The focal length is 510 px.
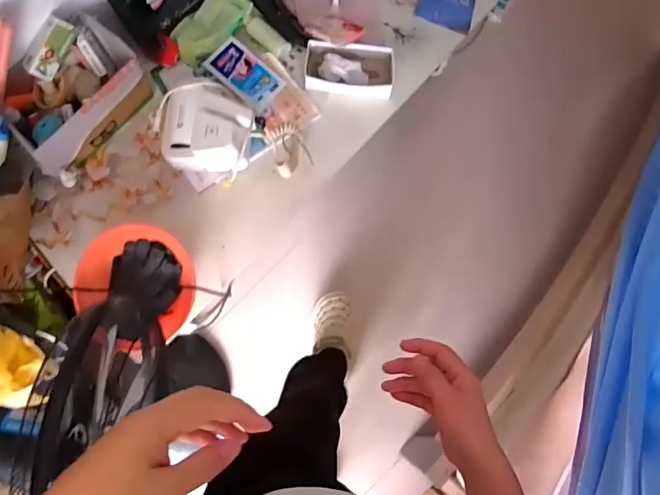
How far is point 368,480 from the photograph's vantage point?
1186 millimetres

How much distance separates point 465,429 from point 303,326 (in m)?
0.80

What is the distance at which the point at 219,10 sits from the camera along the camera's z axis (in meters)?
0.96

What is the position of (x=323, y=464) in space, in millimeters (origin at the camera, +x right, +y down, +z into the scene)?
(-2, 329, 720)

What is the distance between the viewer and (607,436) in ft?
1.75

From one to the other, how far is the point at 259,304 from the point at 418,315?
16.75 inches

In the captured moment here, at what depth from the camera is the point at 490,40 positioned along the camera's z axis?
1.54m

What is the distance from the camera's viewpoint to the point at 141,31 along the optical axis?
0.94 m

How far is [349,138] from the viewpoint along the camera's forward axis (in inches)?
39.33

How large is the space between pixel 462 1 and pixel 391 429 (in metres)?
1.06

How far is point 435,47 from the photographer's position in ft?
3.48

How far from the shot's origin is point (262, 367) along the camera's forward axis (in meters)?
1.18

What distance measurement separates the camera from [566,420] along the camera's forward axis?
68.7cm

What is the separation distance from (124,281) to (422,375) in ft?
2.03

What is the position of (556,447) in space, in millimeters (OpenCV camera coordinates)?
(348, 304, 670)

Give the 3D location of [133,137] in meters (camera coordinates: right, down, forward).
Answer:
(-0.389, -0.217, 0.936)
